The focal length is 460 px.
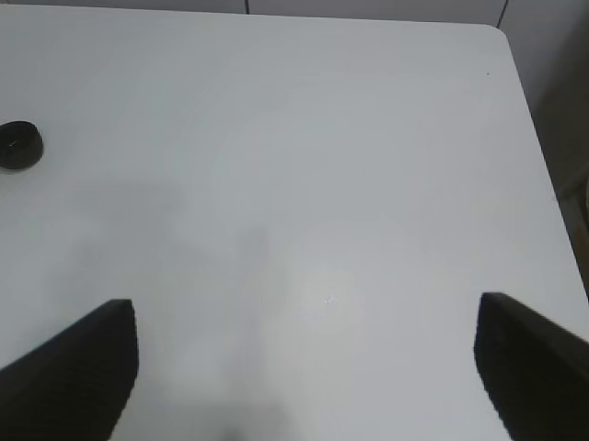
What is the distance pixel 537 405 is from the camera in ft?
0.31

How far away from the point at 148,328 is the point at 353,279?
0.631ft

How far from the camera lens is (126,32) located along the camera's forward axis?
670 mm

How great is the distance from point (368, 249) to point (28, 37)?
1.822 feet

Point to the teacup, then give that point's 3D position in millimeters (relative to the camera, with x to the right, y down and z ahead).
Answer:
[18,146], at (-296, -63, 499)

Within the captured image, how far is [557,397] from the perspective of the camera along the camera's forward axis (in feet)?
0.28

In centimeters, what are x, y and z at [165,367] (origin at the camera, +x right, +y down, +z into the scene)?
(-10.7, 13.5, 38.3)

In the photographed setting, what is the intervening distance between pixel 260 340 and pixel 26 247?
0.797 feet

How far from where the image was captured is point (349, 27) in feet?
2.36

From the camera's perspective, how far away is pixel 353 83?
633mm

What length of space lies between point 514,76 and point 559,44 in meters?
0.19

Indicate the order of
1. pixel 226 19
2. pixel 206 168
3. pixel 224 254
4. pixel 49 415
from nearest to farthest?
1. pixel 49 415
2. pixel 224 254
3. pixel 206 168
4. pixel 226 19

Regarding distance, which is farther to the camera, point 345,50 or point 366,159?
point 345,50

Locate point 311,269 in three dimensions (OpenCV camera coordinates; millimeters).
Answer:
(16, 64, 449)

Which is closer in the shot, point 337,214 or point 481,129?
point 337,214

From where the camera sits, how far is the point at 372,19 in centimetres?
76.3

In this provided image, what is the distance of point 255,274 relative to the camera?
0.44 m

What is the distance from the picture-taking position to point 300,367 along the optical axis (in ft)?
1.28
